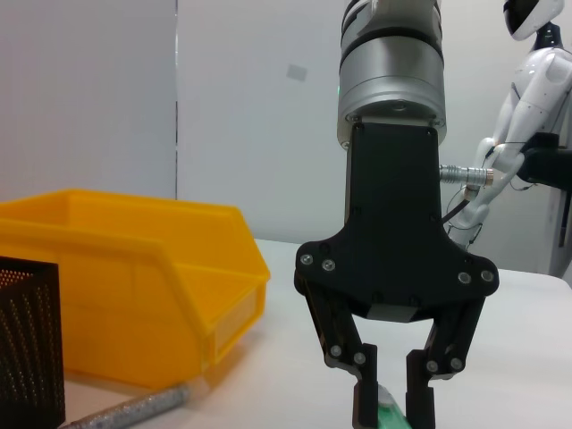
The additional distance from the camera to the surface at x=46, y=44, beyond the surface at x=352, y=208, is 35.8cm.
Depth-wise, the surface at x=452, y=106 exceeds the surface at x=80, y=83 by 170.1cm.
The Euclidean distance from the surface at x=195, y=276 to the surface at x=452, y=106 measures 209.1cm.
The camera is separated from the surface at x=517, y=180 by 224.9cm.
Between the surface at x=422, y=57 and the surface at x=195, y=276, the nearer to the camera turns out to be the surface at x=422, y=57.
